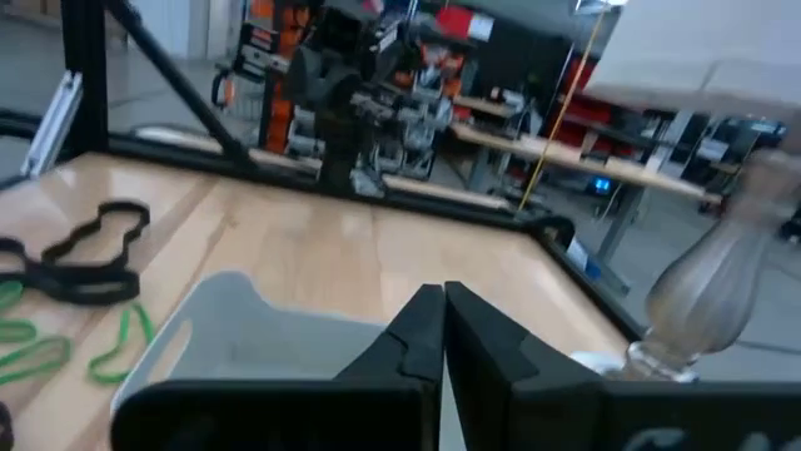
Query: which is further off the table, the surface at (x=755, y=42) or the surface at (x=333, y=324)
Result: The surface at (x=755, y=42) is higher.
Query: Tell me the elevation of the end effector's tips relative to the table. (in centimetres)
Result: The drop is 18.8cm.
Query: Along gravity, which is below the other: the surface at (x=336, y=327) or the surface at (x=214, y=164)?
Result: The surface at (x=214, y=164) is lower.
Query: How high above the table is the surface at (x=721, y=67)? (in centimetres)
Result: Its height is 27.0cm.
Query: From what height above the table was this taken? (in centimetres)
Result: It's 24.5cm up.
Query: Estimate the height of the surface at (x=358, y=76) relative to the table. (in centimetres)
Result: Its height is 20.3cm.
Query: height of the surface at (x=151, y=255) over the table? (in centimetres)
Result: Its height is 0.0cm.
